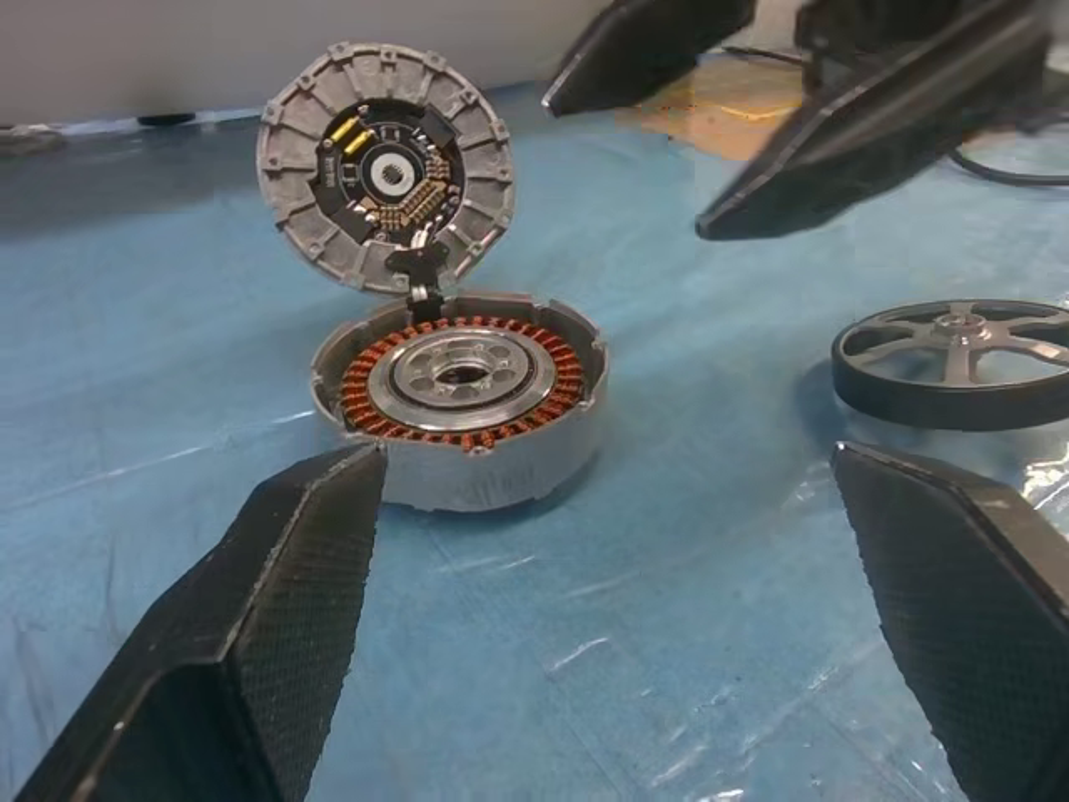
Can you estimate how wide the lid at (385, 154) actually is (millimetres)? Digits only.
89

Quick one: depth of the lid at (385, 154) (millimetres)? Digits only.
239

